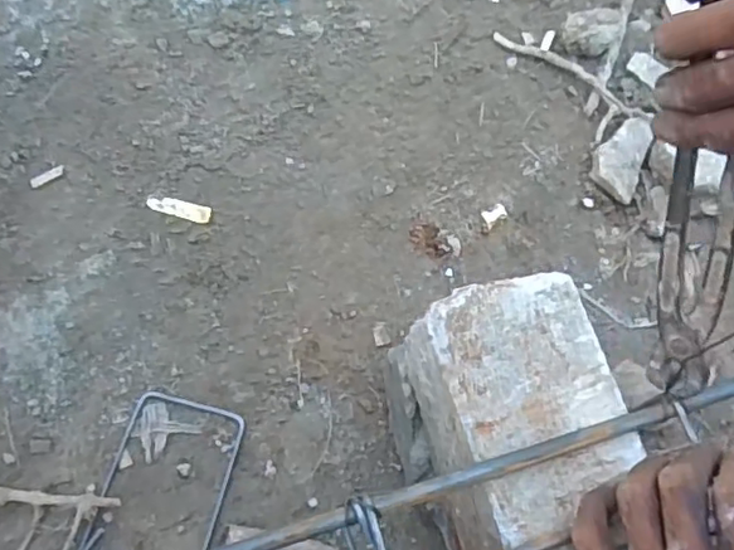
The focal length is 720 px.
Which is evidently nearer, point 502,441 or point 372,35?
point 502,441

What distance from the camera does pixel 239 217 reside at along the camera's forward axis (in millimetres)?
671

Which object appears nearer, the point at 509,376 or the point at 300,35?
the point at 509,376

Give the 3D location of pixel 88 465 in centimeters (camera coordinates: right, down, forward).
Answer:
(-22.2, 15.2, 58.9)

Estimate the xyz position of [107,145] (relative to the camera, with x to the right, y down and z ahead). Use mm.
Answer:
(-244, -122, 686)

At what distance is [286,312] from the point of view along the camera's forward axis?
64.1 cm

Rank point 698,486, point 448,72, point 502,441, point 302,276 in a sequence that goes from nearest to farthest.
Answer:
point 698,486
point 502,441
point 302,276
point 448,72

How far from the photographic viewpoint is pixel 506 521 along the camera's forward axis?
40.3 centimetres

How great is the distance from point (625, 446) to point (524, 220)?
1.002ft

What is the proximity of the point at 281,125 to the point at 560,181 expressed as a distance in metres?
0.28

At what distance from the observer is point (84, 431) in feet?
1.96

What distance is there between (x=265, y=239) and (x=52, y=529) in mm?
289

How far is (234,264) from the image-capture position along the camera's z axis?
0.65 meters

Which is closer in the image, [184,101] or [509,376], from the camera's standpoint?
[509,376]

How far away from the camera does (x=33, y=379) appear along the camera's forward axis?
0.61 m

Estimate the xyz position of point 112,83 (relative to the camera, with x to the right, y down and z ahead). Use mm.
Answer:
(-248, -187, 710)

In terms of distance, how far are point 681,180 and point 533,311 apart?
0.12 metres

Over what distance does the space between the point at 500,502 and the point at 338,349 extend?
0.833 feet

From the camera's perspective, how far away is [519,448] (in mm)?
417

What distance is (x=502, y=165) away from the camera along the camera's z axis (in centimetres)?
70.4

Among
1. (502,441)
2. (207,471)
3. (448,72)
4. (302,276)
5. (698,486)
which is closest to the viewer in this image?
(698,486)

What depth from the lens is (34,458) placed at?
0.59 meters

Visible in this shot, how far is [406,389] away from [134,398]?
239mm
